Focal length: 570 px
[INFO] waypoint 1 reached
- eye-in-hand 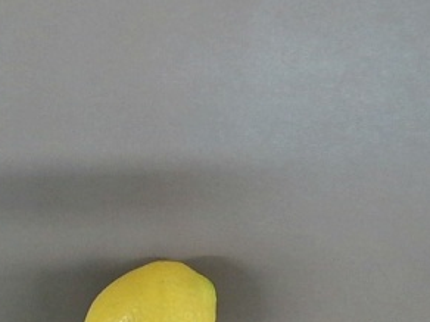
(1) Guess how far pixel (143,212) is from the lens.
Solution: Around 38.1cm.
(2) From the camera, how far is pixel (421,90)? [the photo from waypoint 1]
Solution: Around 36.7cm.
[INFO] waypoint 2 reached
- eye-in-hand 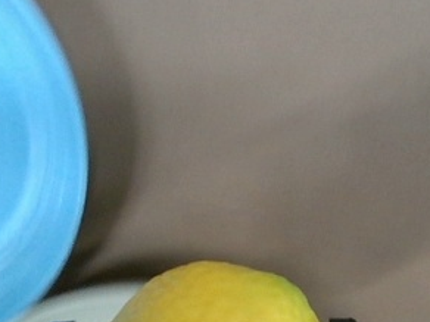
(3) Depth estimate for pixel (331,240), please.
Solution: Around 25.3cm.
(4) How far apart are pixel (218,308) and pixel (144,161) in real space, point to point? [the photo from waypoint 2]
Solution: Around 11.4cm.
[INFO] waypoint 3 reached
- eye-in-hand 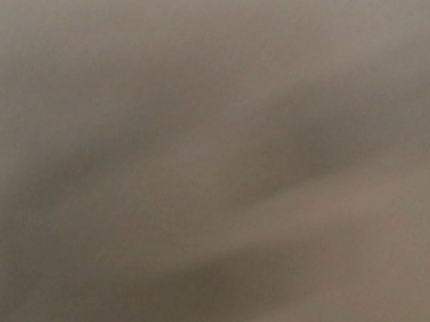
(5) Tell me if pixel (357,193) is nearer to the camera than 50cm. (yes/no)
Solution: Yes.
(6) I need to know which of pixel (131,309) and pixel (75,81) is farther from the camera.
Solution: Pixel (131,309).
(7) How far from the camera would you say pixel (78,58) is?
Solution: Around 20.9cm.
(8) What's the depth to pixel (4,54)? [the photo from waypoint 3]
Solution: Around 20.9cm.
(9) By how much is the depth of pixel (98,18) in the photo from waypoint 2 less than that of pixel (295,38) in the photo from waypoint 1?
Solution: 15.0cm.
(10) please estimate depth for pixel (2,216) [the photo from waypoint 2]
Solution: Around 23.4cm.
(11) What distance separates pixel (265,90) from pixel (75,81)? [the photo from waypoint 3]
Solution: Around 7.1cm.
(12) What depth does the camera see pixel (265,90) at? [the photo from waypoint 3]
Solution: Around 21.3cm.
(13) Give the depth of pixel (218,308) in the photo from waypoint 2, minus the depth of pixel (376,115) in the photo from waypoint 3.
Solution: -7.9cm.
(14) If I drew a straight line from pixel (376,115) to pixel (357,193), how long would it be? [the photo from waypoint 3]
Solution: Around 3.3cm.
